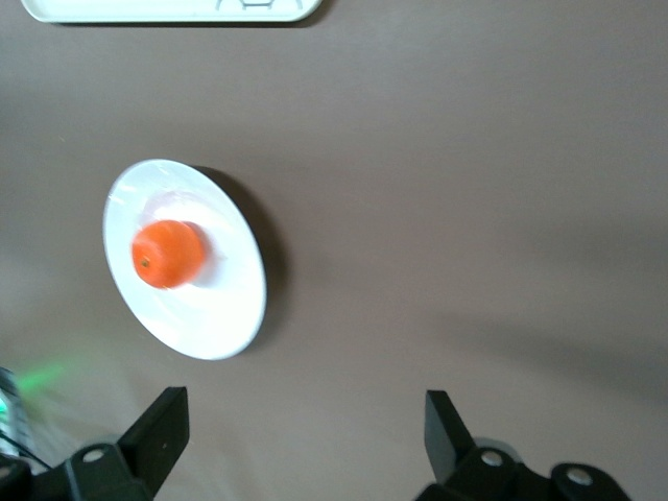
depth of the spot at pixel (401, 203)
In metres, please. Answer: approx. 0.344 metres
Compare the plate at (224, 314) with the spot at pixel (481, 209): which one is closer to the camera? Answer: the spot at pixel (481, 209)
What's the camera's distance to the spot at pixel (285, 39) in metres? Answer: approx. 0.345 metres
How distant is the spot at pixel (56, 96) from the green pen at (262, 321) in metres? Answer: I can't tell, because I don't see any green pen.
Any orange in view? Answer: yes
